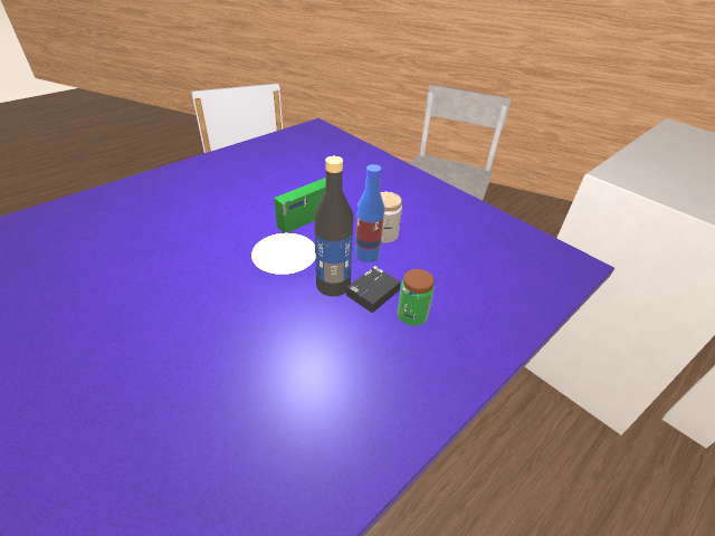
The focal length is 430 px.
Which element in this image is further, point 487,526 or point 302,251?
point 487,526

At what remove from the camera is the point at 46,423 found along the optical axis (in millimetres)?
676

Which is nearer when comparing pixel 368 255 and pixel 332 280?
pixel 332 280

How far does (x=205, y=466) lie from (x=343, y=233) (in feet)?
1.473

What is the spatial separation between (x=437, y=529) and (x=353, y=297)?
100.6cm

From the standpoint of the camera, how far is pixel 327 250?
83.2cm

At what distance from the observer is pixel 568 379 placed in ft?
5.830

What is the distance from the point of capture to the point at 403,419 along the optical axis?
708mm

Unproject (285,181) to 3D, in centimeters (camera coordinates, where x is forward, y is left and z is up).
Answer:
(126.4, 21.4, 25.7)

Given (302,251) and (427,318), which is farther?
(302,251)

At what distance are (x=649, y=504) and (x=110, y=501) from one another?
1740 mm

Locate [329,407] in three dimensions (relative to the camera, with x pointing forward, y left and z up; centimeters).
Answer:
(71.9, 4.8, -23.5)

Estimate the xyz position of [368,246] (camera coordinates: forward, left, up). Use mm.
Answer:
(970, -24, 50)

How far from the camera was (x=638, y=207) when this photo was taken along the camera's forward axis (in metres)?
1.290

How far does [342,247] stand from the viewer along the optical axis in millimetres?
830

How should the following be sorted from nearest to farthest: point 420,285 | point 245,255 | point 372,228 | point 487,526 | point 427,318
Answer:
1. point 420,285
2. point 427,318
3. point 372,228
4. point 245,255
5. point 487,526

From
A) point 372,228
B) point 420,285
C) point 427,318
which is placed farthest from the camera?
point 372,228

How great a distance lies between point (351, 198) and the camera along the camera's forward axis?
3.971 ft

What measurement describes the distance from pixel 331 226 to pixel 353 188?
0.488 m

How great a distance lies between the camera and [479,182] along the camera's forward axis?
2.255m

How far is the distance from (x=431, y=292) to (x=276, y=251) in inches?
15.73

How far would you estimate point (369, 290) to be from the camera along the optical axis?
2.926 ft

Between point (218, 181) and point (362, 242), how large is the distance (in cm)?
54.1
